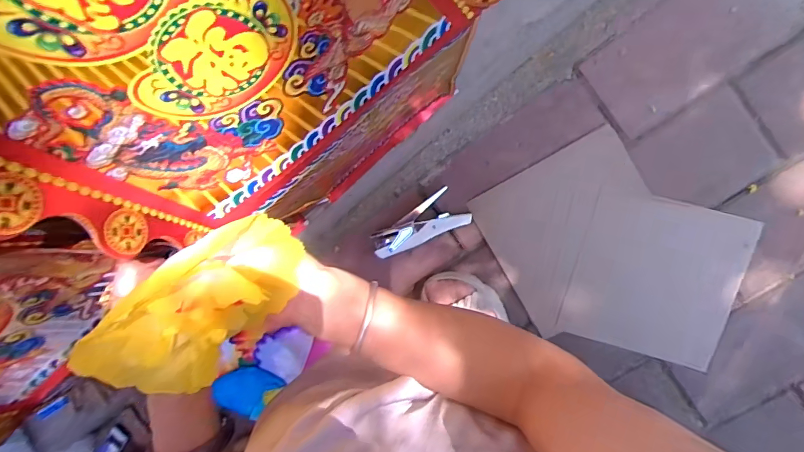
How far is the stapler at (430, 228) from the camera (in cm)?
67.8
